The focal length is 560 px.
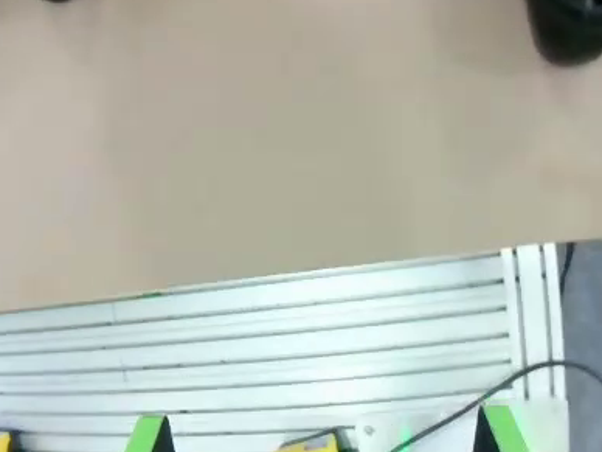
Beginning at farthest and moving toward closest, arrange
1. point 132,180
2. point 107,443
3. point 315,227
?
point 107,443
point 132,180
point 315,227

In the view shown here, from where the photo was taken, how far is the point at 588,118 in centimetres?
43.1

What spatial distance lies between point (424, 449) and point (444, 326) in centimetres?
13.7

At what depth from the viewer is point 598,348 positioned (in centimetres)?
123.8

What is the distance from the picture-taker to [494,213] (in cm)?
45.3

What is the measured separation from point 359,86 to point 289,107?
0.208 ft

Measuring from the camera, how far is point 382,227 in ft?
1.554

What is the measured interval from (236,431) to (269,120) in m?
0.385

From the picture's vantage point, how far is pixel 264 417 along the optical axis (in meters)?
0.648

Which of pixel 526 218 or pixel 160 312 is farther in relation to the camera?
pixel 160 312

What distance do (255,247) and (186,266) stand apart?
6.9cm

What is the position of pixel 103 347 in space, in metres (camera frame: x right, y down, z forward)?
(-0.259, 0.155, 0.694)

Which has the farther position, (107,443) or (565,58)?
(107,443)

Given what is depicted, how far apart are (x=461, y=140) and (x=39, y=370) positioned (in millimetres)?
632

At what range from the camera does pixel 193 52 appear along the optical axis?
50.4 centimetres

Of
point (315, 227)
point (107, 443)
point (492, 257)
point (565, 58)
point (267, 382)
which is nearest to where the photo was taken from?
point (565, 58)

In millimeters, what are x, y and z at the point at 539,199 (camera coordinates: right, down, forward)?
(199, -24, 444)

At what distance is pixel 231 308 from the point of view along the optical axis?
0.650 meters

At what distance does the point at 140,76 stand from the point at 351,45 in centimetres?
20.2

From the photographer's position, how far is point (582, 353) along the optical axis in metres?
1.249

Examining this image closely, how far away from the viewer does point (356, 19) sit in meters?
0.471

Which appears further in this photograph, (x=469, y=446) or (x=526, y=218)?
(x=469, y=446)

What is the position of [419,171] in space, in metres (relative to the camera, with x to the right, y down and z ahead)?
(0.099, -0.046, 0.465)
